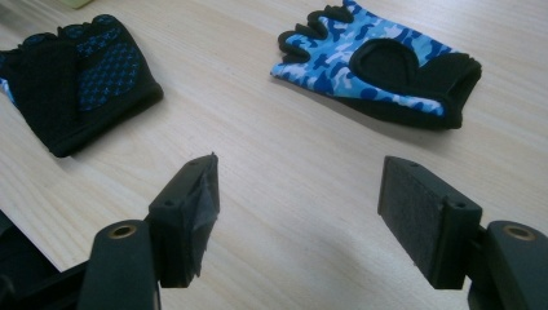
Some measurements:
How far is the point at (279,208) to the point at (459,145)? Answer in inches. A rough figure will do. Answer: Around 4 inches.
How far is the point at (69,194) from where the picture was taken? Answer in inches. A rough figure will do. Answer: The camera is 6 inches from the point at (69,194).
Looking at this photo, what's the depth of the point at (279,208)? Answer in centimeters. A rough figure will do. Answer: I'd say 14 centimeters.
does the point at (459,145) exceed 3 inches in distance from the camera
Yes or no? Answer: yes
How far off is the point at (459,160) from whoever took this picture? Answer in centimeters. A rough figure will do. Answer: Roughly 15 centimeters.
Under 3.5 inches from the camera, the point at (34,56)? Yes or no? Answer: no
